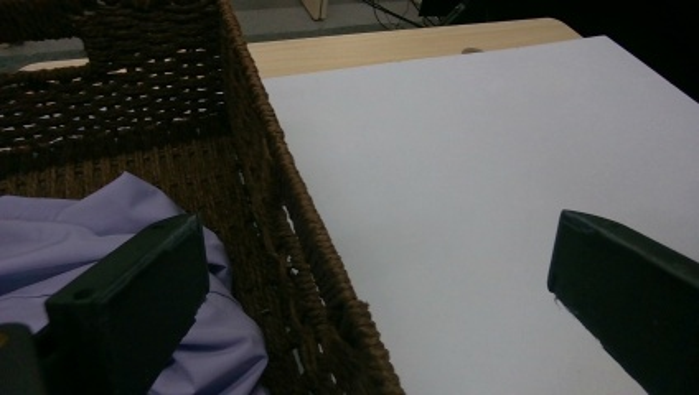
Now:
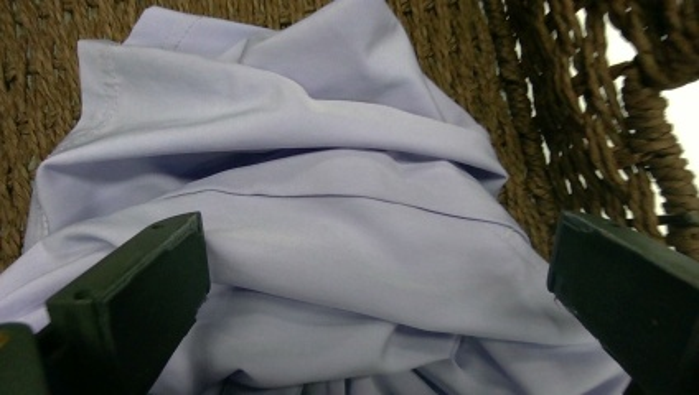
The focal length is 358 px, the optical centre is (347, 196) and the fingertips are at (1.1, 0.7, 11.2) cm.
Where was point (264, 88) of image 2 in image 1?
[60, 232]
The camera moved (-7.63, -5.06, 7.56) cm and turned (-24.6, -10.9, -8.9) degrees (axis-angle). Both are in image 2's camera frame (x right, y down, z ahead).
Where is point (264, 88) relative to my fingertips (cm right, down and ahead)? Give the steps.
Match in image 1: (60, 232)
Lens distortion: small
Corrected for the turn = (60, 232) rotated by (24.6, 10.9, 8.9) degrees = (152, 40)
Disparity in x = 152 - 264 = -112 px
Pixels from centre = 152 - 347 = -195 px
Depth = (focal length * move right - pixels from centre * move ahead) / disparity = (358 * (-7.63) - (-195) * 7.56) / (-112) = (-2731.54 - (-1474.2)) / (-112) = -1257.34 / (-112) = 11.2 cm
Right of the camera = (x - centre x) * depth / focal length = (264 - 347) * 11.2 / 358 = -2.6 cm
Down from the camera = (y - centre y) * depth / focal length = (88 - 196) * 11.2 / 358 = -3.4 cm
Offset = (right, down, depth) - fingertips = (-2.6, -3.4, 11.2) - (1.1, 0.7, 11.2) = (-3.7, -4.1, 0.0) cm
Would closing now pinch that exact spot? no
